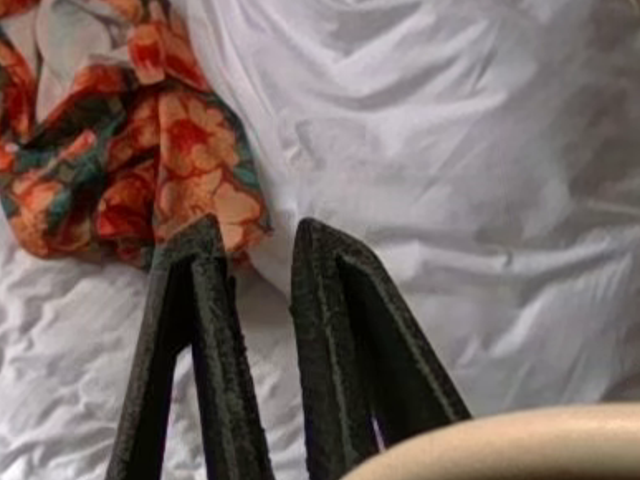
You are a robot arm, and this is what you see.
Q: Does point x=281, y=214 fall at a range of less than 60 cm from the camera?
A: No.
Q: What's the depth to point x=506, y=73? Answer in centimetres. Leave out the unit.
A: 94.6
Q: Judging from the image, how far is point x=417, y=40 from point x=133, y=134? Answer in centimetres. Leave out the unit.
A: 26.8
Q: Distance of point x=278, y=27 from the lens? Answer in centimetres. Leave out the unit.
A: 102.5
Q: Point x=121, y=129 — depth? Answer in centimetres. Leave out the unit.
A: 97.4
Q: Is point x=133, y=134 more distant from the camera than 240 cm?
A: No.
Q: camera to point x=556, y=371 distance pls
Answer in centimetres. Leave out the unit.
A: 99.1
